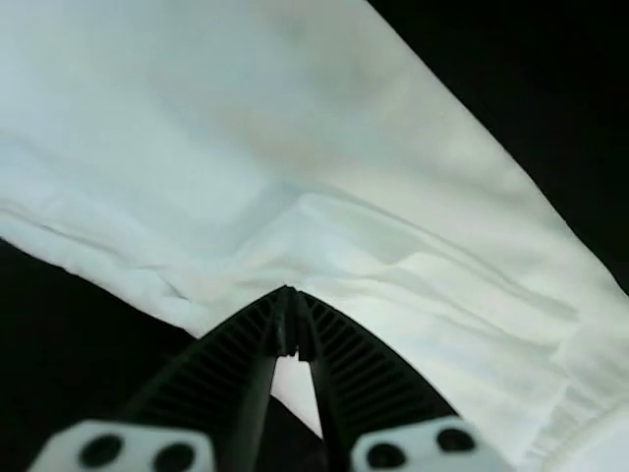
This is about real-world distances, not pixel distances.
- distance between pixel (x=44, y=193) and pixel (x=414, y=329): 14.8 cm
- pixel (x=26, y=124) distance from the white shirt at pixel (x=296, y=129): 9.7 cm
- camera-to-white shirt at pixel (x=296, y=129) distance: 15.7 cm
- distance from camera to pixel (x=26, y=213): 16.4 cm
- distance camera to pixel (x=74, y=103): 15.7 cm
